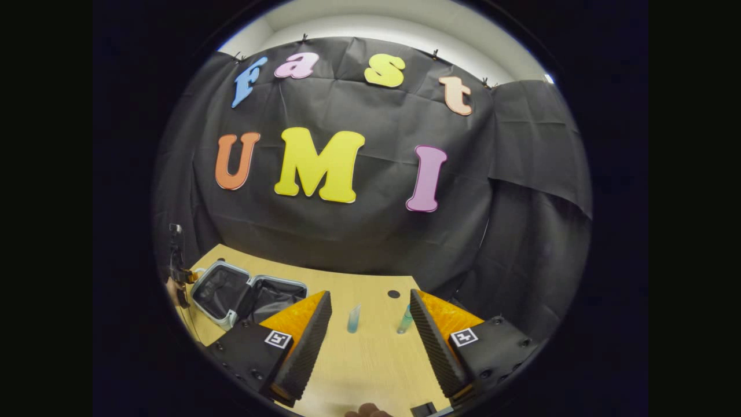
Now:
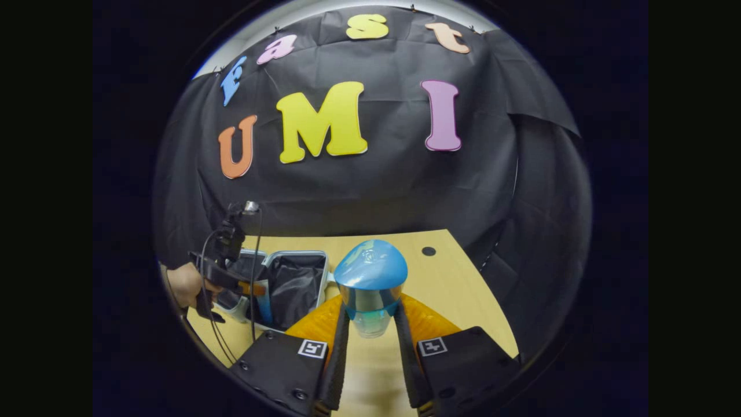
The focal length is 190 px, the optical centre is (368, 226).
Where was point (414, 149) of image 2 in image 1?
[395, 207]
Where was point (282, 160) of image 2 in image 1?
[276, 190]
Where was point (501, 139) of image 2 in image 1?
[475, 202]
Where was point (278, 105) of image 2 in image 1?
[283, 134]
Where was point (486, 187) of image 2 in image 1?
[453, 243]
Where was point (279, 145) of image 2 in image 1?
[276, 174]
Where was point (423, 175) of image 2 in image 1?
[399, 228]
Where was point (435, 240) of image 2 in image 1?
[400, 284]
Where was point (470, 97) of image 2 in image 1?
[458, 161]
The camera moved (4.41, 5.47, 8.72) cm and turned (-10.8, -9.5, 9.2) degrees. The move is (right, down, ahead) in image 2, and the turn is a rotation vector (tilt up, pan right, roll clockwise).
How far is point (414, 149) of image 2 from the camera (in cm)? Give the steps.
Match in image 1: (395, 207)
Lens distortion: too large to triangulate
Depth by eye ≈ 66.2 cm
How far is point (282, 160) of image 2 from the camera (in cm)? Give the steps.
Match in image 1: (276, 190)
Lens distortion: too large to triangulate
Depth by eye ≈ 69.6 cm
